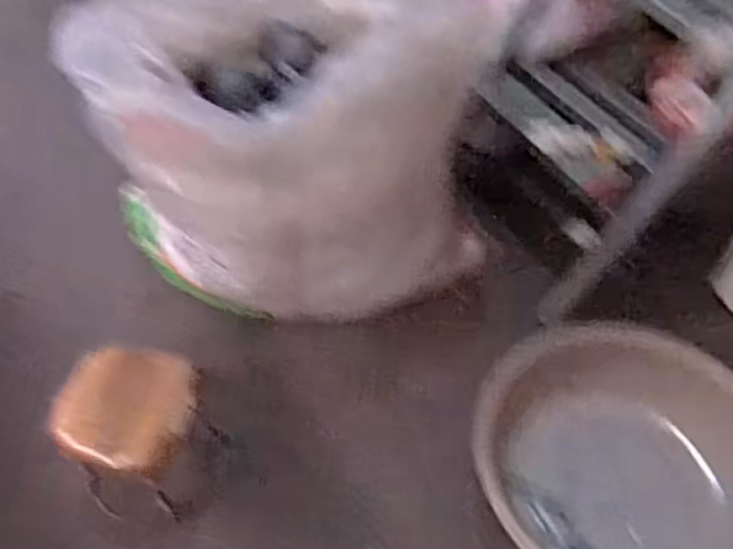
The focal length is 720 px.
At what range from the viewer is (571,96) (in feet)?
5.873

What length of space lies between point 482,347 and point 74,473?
0.875 m

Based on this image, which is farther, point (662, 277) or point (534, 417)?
point (662, 277)

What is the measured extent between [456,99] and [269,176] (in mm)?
503

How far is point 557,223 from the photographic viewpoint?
62.91 inches

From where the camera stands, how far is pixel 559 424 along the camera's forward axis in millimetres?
1516

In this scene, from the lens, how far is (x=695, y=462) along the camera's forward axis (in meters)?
1.420

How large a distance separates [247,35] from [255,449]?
33.55 inches

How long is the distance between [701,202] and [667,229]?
8.8cm

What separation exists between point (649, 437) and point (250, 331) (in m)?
0.828

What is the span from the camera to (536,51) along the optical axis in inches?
69.09

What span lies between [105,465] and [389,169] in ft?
2.644

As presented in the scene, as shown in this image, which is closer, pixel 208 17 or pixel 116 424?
pixel 116 424

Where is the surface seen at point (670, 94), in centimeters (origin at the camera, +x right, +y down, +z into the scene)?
(64.8, -38.7, 159.3)

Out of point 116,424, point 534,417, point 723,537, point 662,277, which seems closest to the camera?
point 116,424

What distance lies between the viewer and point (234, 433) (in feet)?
4.817

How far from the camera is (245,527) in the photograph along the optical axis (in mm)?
1417

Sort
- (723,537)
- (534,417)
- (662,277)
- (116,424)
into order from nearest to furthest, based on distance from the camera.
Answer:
(116,424), (723,537), (534,417), (662,277)

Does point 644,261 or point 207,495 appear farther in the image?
point 644,261

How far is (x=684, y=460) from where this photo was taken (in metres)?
1.430

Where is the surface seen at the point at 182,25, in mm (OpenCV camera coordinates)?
(-363, -493, 1389)

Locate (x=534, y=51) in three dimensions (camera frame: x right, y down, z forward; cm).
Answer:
(39.9, -53.7, 175.8)

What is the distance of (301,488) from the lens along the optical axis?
1.446 meters
